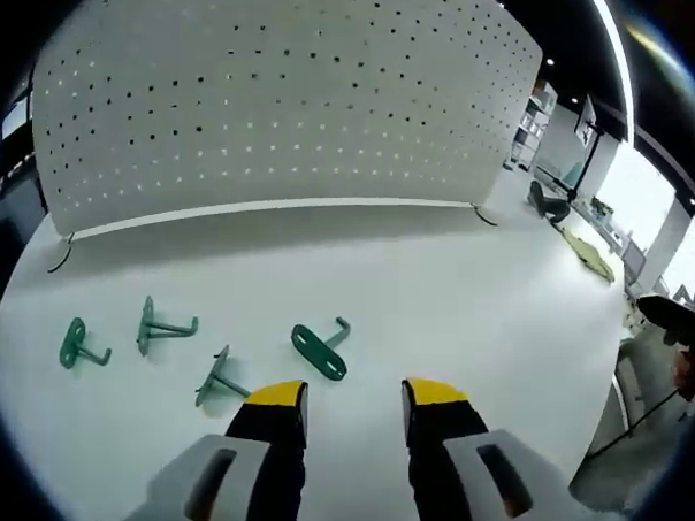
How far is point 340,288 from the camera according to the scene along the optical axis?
0.206 metres

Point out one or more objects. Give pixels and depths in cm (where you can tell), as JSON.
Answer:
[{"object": "round-base hook", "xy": [78, 345]}, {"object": "oval-plate hook", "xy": [320, 351], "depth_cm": 14.2}, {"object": "white table", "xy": [460, 297], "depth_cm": 22.8}, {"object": "two-prong hook", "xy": [161, 327], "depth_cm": 13.1}]

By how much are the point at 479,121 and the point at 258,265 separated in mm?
358

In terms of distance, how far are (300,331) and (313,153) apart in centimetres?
19.3

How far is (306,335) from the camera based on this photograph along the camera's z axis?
14.4 cm

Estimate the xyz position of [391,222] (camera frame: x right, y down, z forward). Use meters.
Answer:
(0.056, -0.048, 0.304)

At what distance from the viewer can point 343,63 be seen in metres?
0.184

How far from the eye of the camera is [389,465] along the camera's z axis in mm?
106

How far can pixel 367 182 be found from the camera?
0.995 feet

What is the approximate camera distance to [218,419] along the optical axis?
0.107m

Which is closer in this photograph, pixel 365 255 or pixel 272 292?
pixel 272 292

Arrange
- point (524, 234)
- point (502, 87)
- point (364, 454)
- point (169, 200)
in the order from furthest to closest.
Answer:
point (524, 234) → point (502, 87) → point (169, 200) → point (364, 454)

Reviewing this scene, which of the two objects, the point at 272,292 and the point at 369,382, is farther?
the point at 272,292

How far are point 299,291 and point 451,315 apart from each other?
0.138m

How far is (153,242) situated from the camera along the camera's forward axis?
19.5cm

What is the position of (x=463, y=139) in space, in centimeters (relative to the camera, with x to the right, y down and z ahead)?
(17.1, -18.1, 30.1)

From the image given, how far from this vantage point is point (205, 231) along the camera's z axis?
223 millimetres

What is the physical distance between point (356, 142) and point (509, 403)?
1.001 feet
